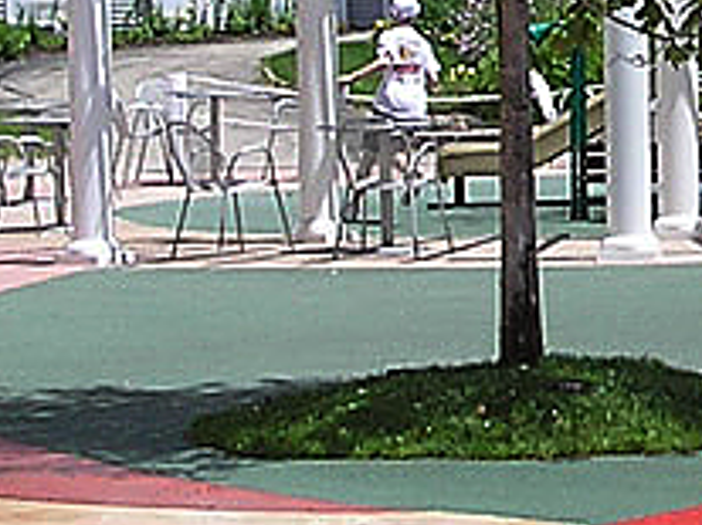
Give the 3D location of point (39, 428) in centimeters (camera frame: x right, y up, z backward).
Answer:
(-96, -52, -1347)

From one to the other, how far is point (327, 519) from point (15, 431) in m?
2.70

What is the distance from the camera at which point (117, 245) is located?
72.1ft

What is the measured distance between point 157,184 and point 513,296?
1814cm

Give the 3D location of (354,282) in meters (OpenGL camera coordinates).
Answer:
(0.02, -0.09, -19.89)

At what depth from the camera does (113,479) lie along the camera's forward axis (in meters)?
12.0

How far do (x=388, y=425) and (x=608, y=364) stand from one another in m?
0.96

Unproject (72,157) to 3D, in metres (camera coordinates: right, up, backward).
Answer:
(-1.39, 0.53, -21.70)

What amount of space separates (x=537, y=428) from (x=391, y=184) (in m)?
9.98

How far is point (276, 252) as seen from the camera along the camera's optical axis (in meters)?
22.4

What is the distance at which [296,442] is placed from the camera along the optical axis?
12.4 meters

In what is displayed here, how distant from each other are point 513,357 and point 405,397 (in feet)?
1.55

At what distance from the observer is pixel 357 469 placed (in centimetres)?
1201

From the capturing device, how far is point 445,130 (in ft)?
74.6

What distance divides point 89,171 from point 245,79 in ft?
73.9

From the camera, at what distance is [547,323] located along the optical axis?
679 inches

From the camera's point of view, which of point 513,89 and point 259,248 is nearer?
point 513,89

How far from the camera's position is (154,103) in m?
30.6

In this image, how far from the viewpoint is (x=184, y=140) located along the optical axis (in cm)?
2533
